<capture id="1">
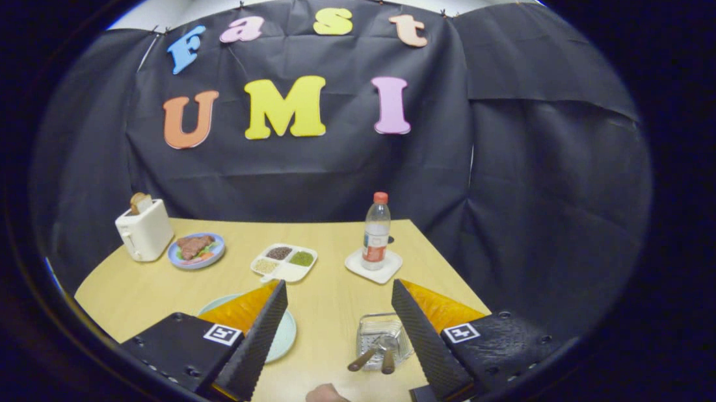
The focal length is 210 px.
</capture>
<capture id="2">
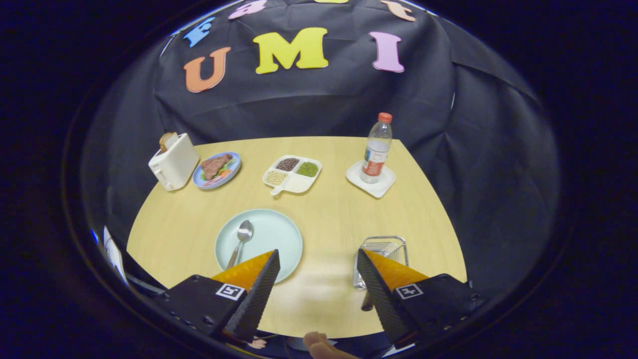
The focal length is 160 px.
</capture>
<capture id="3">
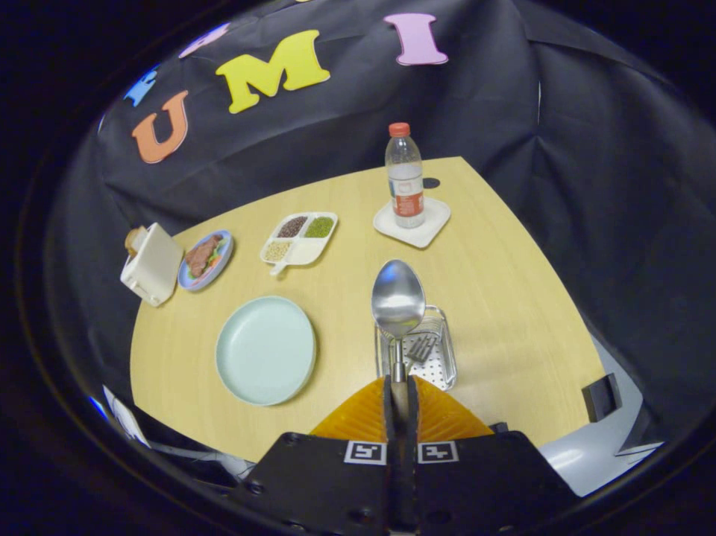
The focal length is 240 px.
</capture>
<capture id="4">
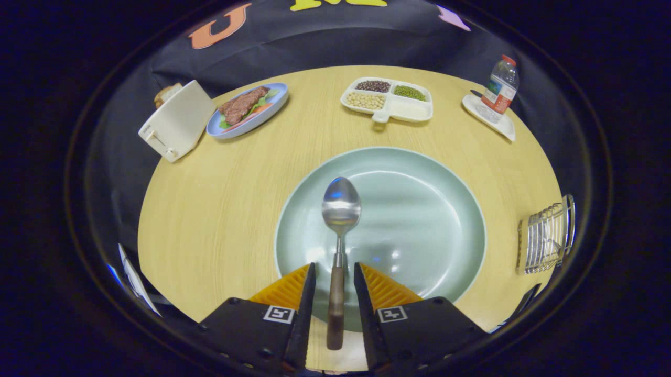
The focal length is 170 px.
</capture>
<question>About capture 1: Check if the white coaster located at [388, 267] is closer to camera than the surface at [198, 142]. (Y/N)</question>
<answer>Y.</answer>
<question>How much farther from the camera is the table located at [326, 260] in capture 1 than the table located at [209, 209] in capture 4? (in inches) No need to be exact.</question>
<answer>15</answer>
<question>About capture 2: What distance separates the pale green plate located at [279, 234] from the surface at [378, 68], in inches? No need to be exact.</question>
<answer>34</answer>
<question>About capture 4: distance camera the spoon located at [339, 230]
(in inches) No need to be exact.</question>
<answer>6</answer>
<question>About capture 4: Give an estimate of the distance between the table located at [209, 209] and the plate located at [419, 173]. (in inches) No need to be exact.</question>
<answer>11</answer>
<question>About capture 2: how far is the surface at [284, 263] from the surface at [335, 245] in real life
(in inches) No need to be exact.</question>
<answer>5</answer>
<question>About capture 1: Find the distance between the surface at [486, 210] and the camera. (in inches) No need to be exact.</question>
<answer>33</answer>
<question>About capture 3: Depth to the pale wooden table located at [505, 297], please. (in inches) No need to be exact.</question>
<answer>12</answer>
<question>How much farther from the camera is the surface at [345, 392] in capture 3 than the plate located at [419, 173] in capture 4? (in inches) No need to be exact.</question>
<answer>4</answer>
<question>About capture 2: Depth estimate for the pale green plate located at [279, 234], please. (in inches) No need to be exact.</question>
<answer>13</answer>
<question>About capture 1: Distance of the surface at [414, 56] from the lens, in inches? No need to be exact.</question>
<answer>30</answer>
